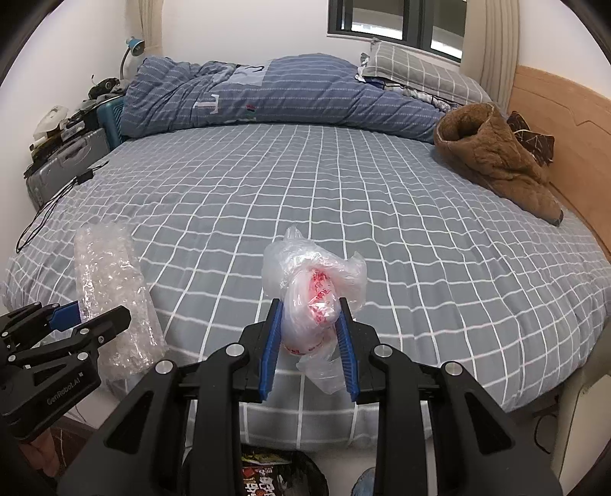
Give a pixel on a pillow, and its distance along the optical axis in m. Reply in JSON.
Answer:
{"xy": [416, 73], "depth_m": 0.707}

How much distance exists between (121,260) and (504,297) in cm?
45.2

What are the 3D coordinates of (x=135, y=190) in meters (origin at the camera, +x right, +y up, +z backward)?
(-0.414, 0.137, -0.428)

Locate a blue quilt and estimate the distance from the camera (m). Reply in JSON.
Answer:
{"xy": [268, 94], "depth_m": 0.743}

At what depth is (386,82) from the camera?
0.761 metres

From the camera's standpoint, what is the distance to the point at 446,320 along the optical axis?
0.758ft

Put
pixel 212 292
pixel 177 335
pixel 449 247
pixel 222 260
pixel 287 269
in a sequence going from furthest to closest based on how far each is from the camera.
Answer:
1. pixel 449 247
2. pixel 222 260
3. pixel 212 292
4. pixel 177 335
5. pixel 287 269

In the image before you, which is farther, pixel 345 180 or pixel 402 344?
pixel 345 180

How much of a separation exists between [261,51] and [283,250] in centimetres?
129.2

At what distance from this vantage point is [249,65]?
81.9 cm

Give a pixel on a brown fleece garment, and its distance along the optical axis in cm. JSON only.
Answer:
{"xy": [496, 160], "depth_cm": 45.8}

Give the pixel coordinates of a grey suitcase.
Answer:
(64, 164)

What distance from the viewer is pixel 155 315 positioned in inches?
5.57

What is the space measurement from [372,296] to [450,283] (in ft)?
0.396

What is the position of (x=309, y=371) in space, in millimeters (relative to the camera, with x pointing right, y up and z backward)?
(-1, -72, -125)

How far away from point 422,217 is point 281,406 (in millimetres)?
362

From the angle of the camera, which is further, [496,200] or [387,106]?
[387,106]

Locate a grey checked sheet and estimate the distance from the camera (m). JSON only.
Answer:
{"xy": [344, 198], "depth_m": 0.409}

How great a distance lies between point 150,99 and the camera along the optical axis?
2.228 ft

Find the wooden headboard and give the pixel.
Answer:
[564, 125]

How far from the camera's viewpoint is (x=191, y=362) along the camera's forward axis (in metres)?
0.185

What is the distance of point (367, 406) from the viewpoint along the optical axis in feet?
0.568

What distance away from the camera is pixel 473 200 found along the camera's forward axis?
447mm
